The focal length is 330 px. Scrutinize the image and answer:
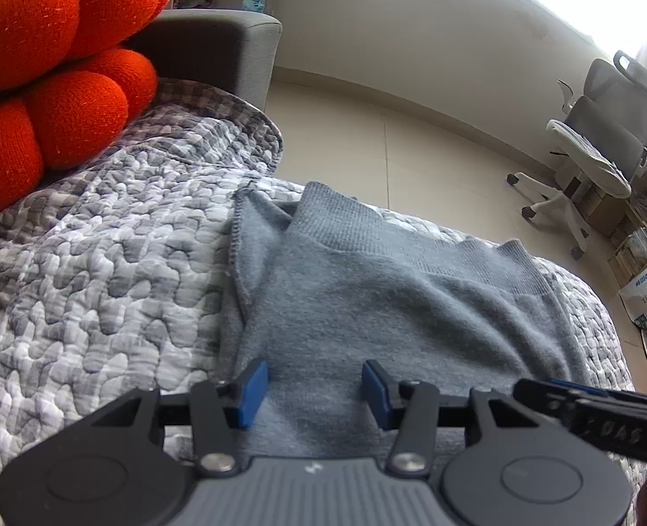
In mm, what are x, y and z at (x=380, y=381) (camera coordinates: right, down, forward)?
(22, 44, 116)

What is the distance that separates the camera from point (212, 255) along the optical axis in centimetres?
20.6

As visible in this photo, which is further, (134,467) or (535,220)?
(535,220)

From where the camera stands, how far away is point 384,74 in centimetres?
167.4

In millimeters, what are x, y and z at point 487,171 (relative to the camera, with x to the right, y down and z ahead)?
(885, -509, 1559)

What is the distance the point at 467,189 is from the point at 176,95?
1.257 meters

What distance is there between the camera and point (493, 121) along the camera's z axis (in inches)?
67.93

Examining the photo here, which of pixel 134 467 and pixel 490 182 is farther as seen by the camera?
pixel 490 182

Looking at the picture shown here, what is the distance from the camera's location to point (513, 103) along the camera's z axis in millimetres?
1606

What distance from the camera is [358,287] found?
199 millimetres

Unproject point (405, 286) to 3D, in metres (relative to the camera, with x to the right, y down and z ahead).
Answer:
(0.051, 0.014, 0.199)

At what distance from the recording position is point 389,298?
0.640ft

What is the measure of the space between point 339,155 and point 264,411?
1.209 m

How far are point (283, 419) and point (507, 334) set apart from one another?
166mm

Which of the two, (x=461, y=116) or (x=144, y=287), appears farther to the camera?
(x=461, y=116)

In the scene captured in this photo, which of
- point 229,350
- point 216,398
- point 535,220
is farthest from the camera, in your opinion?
point 535,220

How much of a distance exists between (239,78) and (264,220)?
30.7 cm

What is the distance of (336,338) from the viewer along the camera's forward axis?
6.92 inches

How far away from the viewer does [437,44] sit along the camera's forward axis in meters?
1.479

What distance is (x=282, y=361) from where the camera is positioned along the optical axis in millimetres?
155

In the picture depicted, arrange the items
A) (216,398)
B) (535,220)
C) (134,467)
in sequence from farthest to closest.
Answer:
(535,220), (216,398), (134,467)

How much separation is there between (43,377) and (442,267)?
0.277 metres

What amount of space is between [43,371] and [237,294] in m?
0.131
